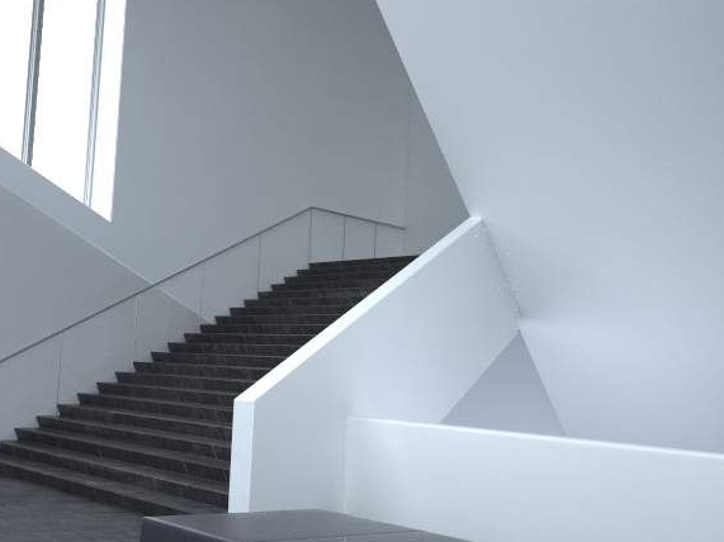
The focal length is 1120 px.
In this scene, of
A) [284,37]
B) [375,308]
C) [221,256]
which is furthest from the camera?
[284,37]

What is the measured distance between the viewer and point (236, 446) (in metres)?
10.3

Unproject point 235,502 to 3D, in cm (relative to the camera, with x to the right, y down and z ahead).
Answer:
(-115, 209, 1021)

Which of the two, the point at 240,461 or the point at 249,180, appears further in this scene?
the point at 249,180

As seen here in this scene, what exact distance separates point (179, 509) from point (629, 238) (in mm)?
6053

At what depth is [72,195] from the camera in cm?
1777

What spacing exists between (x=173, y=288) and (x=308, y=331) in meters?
3.09

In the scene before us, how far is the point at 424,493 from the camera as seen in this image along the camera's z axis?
1088 centimetres

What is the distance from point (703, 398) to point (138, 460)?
7373 mm

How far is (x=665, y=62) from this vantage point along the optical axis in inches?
412

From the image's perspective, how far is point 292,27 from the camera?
847 inches

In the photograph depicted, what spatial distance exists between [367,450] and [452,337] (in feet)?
10.7

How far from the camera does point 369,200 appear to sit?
77.5 feet

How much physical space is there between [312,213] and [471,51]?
32.3ft

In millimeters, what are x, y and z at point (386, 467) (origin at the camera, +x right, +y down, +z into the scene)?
(235, 1964, 11337)

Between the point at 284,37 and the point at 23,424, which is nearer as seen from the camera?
the point at 23,424

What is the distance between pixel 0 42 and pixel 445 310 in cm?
796

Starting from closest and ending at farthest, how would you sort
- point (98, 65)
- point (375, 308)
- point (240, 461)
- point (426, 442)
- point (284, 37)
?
point (240, 461) → point (426, 442) → point (375, 308) → point (98, 65) → point (284, 37)

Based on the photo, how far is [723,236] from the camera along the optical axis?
1196cm

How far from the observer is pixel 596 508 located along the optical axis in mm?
9297

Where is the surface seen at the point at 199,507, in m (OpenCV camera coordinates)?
(-1.60, 2.33, 11.12)

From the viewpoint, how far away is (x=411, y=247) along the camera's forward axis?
80.3 feet

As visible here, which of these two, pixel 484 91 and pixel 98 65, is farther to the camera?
pixel 98 65
